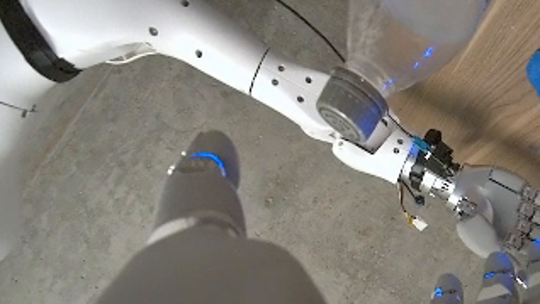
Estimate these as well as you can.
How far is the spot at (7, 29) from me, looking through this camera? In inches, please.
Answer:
around 18.5in
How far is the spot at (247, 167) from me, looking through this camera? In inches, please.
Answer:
around 40.6in
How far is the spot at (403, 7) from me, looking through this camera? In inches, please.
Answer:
around 6.3in
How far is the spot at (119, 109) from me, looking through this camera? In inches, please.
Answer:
around 43.8in
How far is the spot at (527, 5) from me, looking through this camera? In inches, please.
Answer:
around 12.4in
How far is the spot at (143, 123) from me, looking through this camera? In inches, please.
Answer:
around 43.2in
